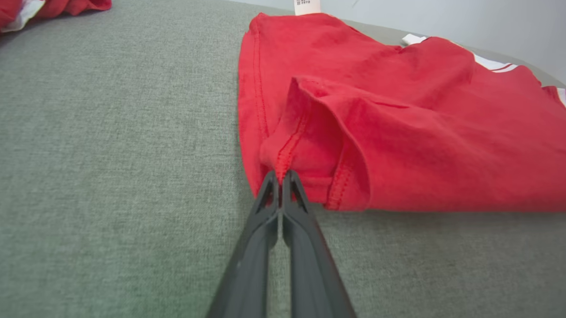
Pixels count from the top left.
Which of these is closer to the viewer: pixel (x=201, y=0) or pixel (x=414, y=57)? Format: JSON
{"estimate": "pixel (x=414, y=57)"}
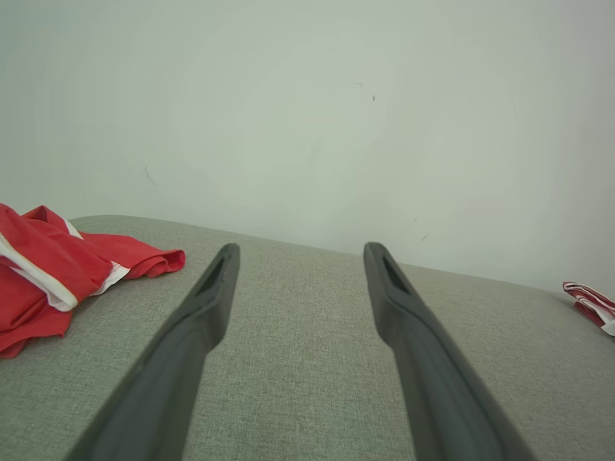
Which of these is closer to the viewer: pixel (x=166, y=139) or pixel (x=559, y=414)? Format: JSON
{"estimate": "pixel (x=559, y=414)"}
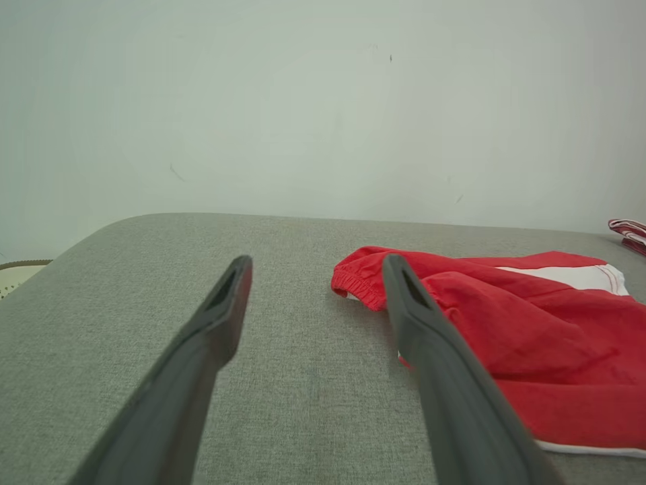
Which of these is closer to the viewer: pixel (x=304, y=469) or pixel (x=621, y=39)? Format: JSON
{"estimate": "pixel (x=304, y=469)"}
